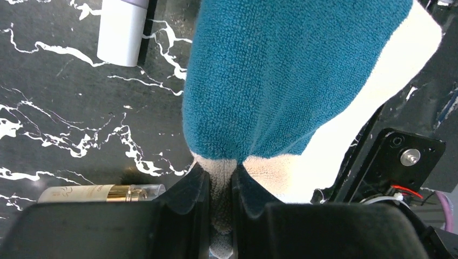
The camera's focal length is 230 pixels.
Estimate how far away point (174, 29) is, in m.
0.196
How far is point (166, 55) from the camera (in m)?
0.204
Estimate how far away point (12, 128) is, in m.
0.227
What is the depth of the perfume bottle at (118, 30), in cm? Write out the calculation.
True size: about 3.1 cm
Edge pixels: (99, 28), (142, 34)
Size in the image = sqrt((142 - 99)^2 + (34 - 28)^2) = 43 px
Distance from the camera = focal length * true size / size in the image = 230 * 3.1 / 43 = 16.6 cm
